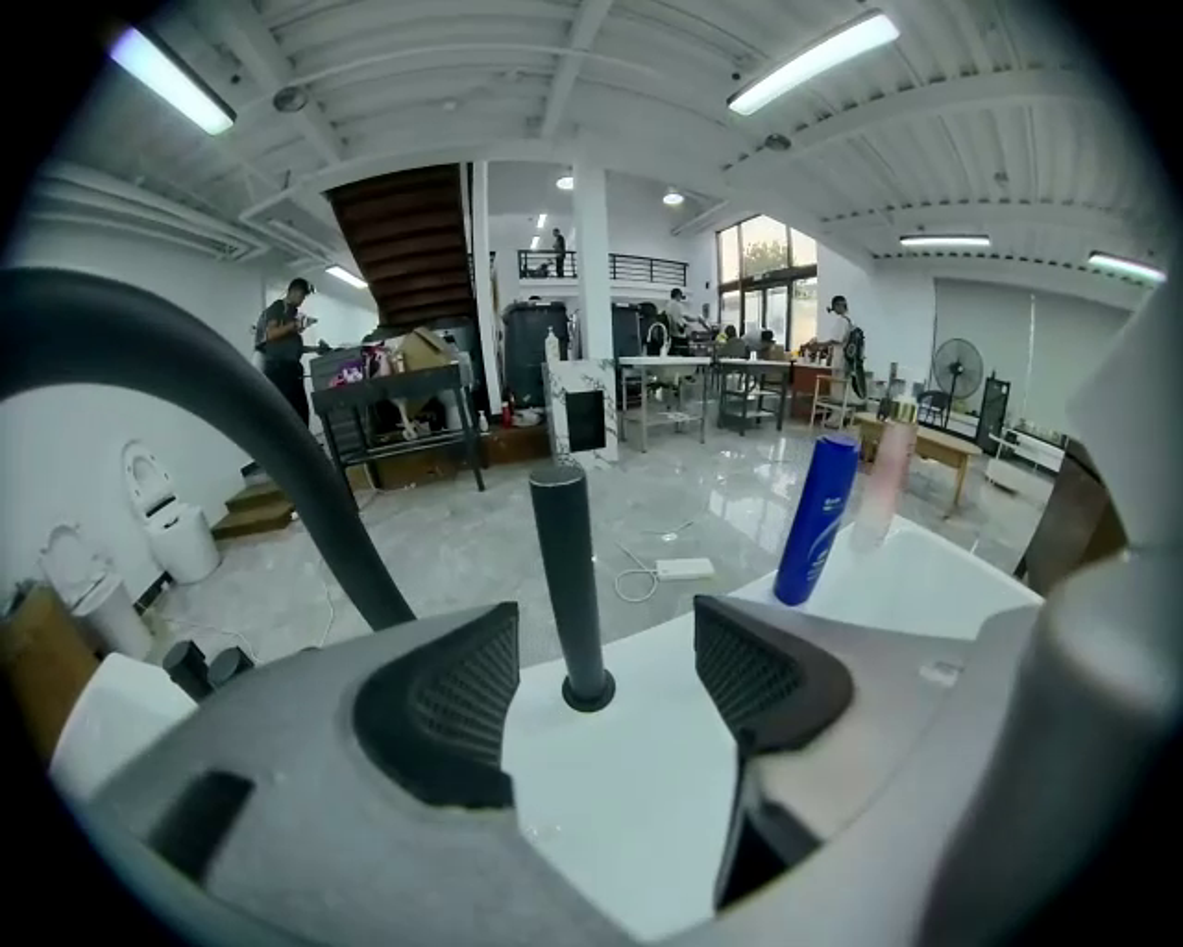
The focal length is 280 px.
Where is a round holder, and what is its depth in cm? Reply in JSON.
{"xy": [588, 698], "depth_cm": 18.7}
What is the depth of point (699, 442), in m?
2.63
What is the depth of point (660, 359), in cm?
223.0
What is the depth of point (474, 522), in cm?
149.5
